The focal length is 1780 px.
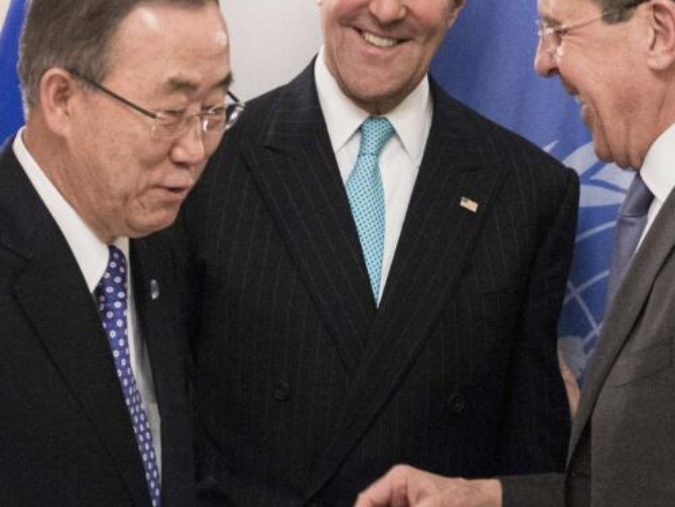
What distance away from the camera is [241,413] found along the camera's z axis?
2751 millimetres

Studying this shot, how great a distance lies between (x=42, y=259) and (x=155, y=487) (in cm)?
31

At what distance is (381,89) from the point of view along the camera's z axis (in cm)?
287

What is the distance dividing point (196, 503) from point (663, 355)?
70 centimetres

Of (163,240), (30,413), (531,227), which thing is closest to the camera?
(30,413)

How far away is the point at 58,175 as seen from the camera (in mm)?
2147

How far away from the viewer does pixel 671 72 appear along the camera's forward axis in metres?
2.11

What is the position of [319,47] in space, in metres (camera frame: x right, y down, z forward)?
(-0.03, -0.38, 3.31)

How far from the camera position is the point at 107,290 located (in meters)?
2.16

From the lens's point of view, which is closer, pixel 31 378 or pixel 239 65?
pixel 31 378

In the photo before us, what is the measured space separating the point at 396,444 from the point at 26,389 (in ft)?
2.90

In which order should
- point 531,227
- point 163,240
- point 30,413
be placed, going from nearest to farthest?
point 30,413, point 163,240, point 531,227

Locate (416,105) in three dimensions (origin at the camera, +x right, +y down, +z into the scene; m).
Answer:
(0.13, -0.24, 2.95)

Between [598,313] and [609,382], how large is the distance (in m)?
1.13

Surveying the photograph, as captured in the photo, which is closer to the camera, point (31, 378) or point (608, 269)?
point (31, 378)

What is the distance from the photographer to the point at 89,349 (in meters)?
2.03

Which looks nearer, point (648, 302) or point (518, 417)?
point (648, 302)

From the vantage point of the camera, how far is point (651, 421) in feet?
6.46

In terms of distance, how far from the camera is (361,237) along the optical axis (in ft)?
9.38

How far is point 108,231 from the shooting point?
85.1 inches

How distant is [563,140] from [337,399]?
0.80 meters

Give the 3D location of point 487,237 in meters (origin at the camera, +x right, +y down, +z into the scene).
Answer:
(0.24, -0.02, 2.83)

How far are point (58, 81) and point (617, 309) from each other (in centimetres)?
71
